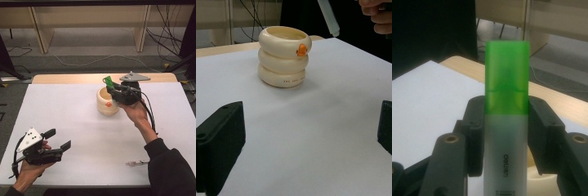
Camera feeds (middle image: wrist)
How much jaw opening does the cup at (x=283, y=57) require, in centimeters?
Just about 9.6 centimetres.
